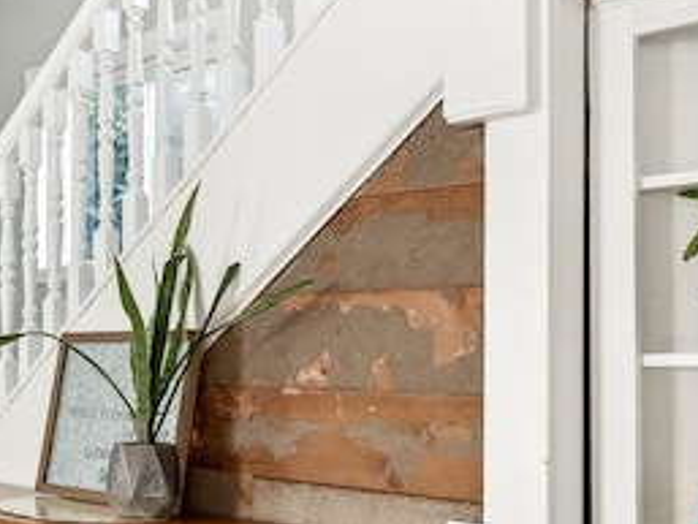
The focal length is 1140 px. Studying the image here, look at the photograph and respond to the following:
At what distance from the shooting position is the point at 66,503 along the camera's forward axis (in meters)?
2.45

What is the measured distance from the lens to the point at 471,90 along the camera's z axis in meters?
2.01

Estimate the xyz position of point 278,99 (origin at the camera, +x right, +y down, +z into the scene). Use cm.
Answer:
(-14, -32, 232)

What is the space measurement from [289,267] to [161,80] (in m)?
0.60

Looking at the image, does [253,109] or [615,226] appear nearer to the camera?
[615,226]

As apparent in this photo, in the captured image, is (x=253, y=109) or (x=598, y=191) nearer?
(x=598, y=191)

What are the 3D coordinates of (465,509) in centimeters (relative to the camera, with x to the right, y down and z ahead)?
(20, 43, 200)

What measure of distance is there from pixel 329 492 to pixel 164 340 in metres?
0.46

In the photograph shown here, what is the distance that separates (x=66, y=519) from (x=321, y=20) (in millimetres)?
1089

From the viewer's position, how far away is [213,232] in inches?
94.8

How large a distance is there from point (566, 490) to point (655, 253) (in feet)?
1.37

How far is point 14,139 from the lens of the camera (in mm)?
3000

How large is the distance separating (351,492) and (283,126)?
0.73 m

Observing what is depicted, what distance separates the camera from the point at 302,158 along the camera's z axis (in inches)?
89.3

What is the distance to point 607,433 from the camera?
193 cm

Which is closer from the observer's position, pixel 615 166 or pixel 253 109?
pixel 615 166

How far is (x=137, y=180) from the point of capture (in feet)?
8.54

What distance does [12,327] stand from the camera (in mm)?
3083

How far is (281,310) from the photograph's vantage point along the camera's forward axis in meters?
2.31

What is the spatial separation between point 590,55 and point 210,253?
0.84 metres

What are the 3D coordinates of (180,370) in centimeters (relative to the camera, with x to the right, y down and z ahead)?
(-35, 23, 236)
